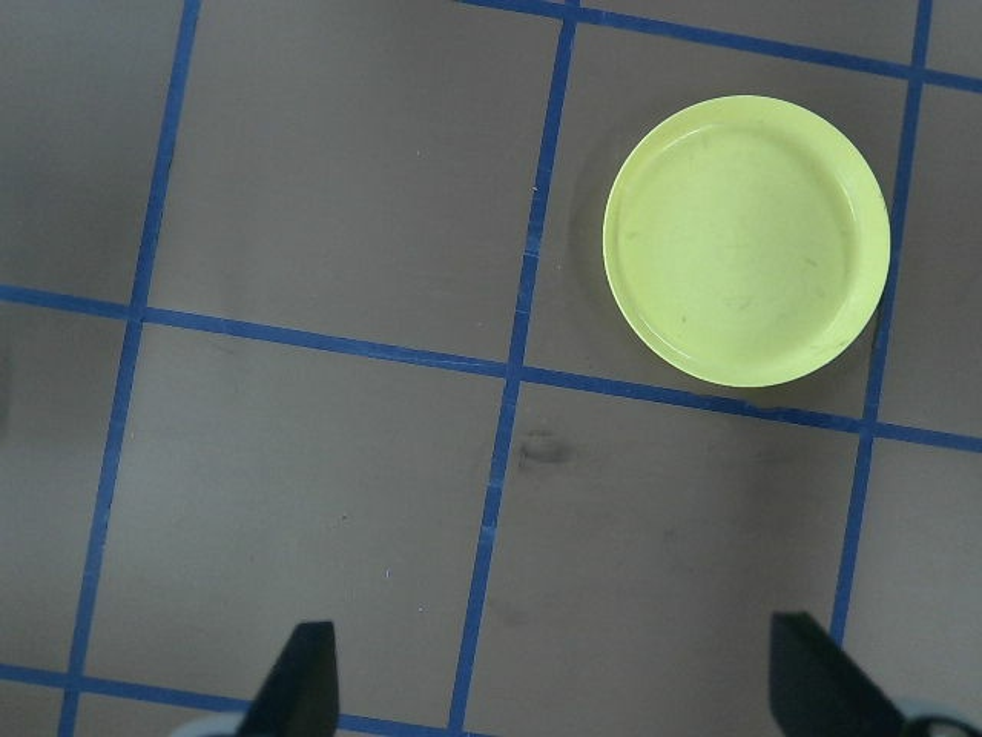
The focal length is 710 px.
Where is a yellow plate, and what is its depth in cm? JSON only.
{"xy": [748, 237], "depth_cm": 46.3}
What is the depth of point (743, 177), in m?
0.46
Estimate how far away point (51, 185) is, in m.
0.45
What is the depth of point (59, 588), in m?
0.45
